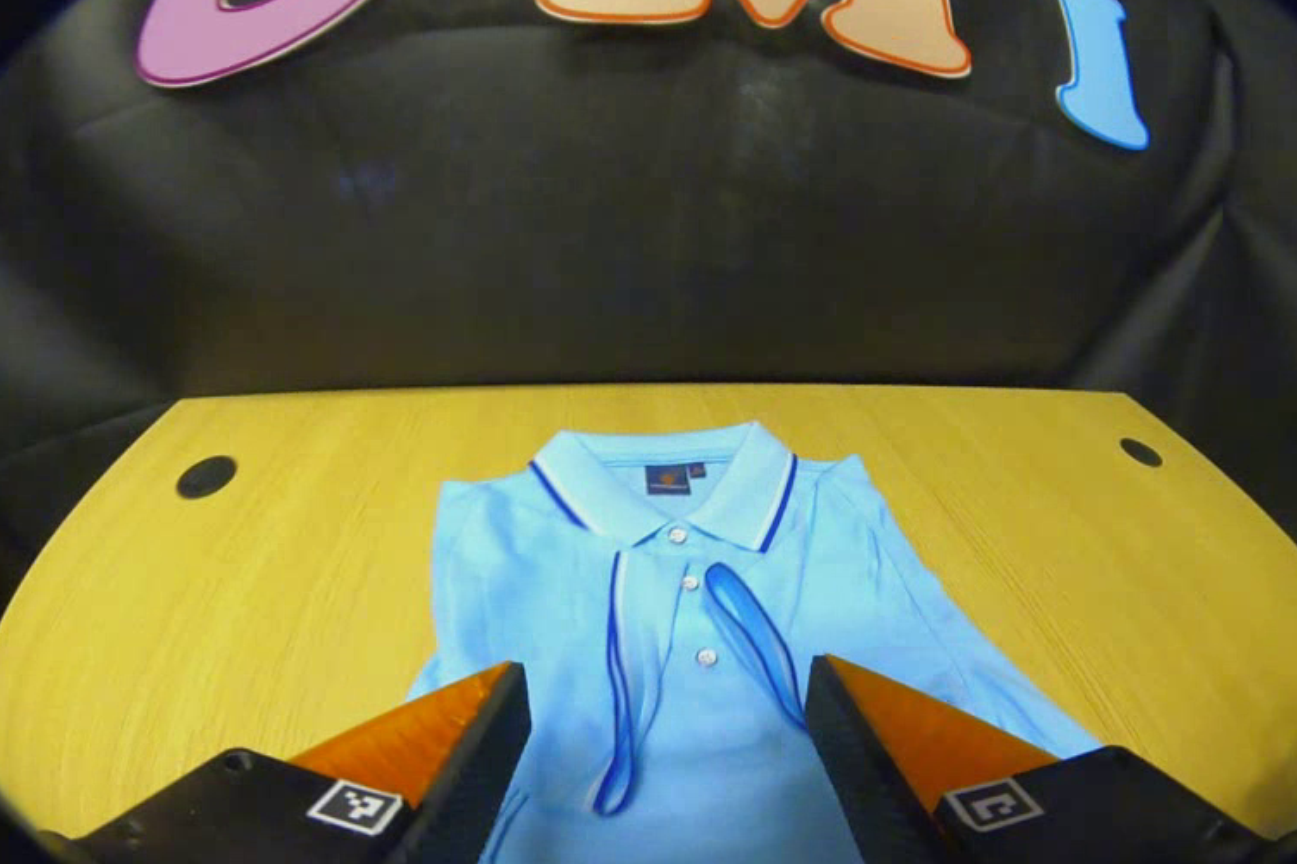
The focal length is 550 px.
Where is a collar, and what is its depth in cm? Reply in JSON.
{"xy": [751, 494], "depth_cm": 30.1}
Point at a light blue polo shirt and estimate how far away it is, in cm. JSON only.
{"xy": [644, 825], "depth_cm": 14.6}
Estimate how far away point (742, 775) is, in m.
0.16
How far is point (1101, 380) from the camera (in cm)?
47.5
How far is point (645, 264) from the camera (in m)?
0.38
